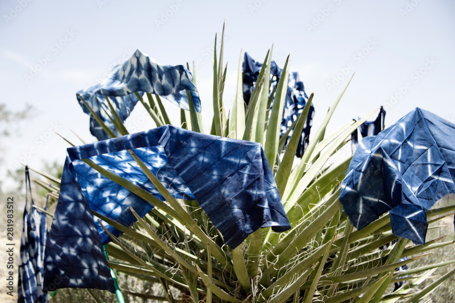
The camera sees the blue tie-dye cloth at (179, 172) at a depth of 33.2 inches.
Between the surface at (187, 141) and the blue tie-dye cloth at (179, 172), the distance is 2.7 inches.
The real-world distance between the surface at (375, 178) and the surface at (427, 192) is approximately 4.5 inches.
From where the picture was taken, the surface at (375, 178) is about 32.1 inches away.
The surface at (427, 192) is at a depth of 32.4 inches.
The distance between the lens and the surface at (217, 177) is 32.5 inches.
